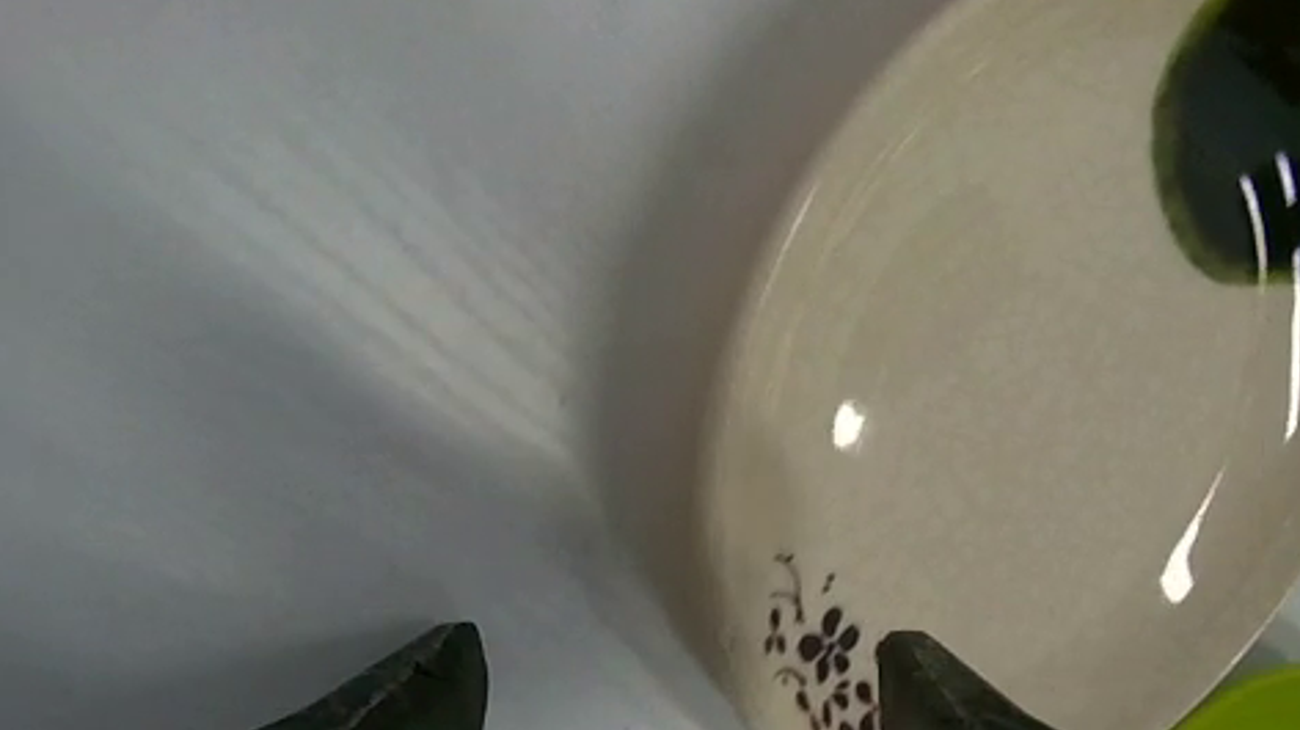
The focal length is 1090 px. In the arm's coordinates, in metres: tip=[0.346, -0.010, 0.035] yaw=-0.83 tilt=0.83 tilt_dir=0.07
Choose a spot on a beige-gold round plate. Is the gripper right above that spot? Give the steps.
Beige-gold round plate: pixel (1061, 353)
Where the gripper would land: (618, 619)
Gap right in the picture ≈ 0.083 m
Gap up in the picture ≈ 0.036 m
Picture right, in the arm's axes = (cos(yaw), sin(yaw)) = (cos(-0.83), sin(-0.83)) = (0.675, -0.738)
Picture up, in the arm's axes = (-sin(yaw), cos(yaw)) = (0.738, 0.675)
Move = gap right × picture right + gap up × picture up = 0.083 × (0.675, -0.738) + 0.036 × (0.738, 0.675) = (0.083, -0.037) m
Goal = tip + move = (0.346, -0.010) + (0.083, -0.037) = (0.429, -0.047) m
Distance to move = √(0.083² + (-0.037)²) = 0.091 m
Lined up (within 0.02 m)? 0.091 ≥ 0.02, so no
